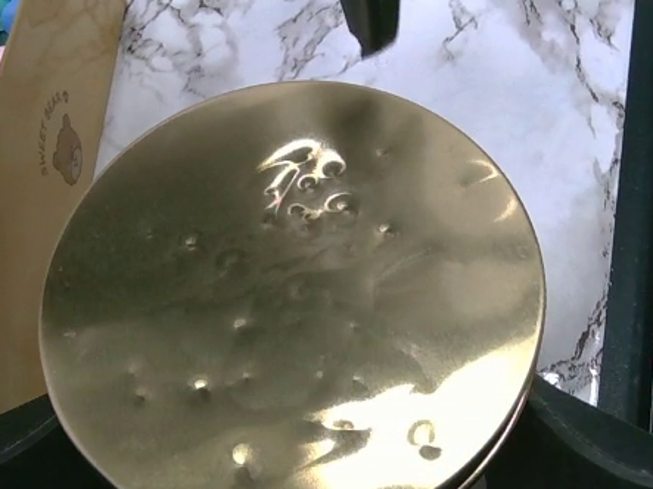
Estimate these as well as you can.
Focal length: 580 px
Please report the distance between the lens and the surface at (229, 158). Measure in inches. Roughly 4.1 inches
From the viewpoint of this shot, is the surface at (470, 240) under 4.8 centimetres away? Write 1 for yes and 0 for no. 0
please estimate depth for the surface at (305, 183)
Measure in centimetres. Roughly 10.0 centimetres
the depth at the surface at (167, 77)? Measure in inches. Roughly 8.3 inches
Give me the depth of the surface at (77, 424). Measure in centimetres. Roughly 8.2 centimetres
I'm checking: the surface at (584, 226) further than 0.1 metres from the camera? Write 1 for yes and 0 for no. 1
